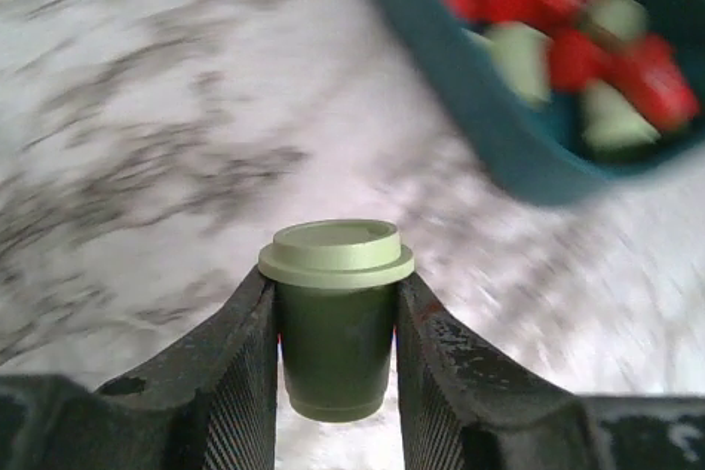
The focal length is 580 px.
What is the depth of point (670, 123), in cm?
32.2
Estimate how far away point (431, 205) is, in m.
0.315
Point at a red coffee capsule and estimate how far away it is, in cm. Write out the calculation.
Position in the image: (578, 60)
Edges: (553, 87), (591, 41)
Span in the image = √((591 − 553)² + (87 − 41)²) = 60 px
Real span ≈ 3.3 cm
Depth = focal length × real span ÷ span in the image = 580 × 3.3 ÷ 60 = 31.9 cm
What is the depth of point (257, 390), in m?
0.095
